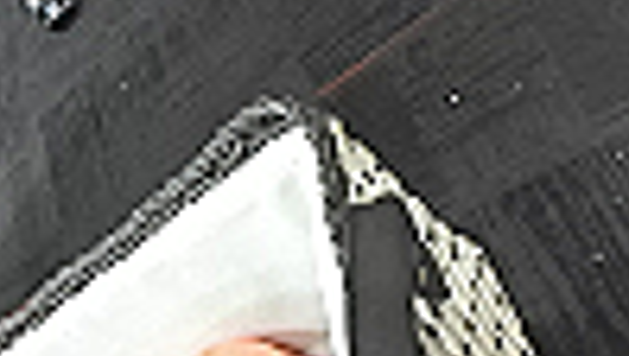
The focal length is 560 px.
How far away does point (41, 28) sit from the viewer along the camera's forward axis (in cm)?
126.6

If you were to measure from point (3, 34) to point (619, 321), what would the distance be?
4.709 ft

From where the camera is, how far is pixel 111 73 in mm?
1084

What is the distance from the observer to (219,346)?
32.4 centimetres

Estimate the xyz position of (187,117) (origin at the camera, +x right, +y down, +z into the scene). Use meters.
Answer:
(-0.213, -0.101, 0.935)

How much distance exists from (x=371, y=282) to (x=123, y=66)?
100.7cm

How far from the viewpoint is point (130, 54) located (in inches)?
41.59

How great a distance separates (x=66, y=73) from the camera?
1.173m

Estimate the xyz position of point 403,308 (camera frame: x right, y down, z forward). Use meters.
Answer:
(0.025, 0.037, 0.154)

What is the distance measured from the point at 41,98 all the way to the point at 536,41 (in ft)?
3.380

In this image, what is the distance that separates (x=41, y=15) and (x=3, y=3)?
329 mm

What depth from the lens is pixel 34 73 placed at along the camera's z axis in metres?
1.253

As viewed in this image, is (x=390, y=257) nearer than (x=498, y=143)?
Yes

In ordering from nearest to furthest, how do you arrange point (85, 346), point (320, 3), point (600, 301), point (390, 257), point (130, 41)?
point (390, 257) < point (85, 346) < point (600, 301) < point (320, 3) < point (130, 41)

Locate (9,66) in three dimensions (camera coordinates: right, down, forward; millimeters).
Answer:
(-729, -265, 1326)

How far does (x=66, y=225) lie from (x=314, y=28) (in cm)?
63.9

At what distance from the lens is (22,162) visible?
48.05 inches

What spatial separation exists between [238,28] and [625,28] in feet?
1.807

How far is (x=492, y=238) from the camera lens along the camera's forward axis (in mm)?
611

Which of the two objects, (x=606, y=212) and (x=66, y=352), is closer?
(x=66, y=352)

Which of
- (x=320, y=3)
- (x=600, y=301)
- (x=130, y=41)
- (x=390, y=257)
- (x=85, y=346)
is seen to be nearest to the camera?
(x=390, y=257)

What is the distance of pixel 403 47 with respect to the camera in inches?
28.34

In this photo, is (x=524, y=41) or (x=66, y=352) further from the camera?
(x=524, y=41)
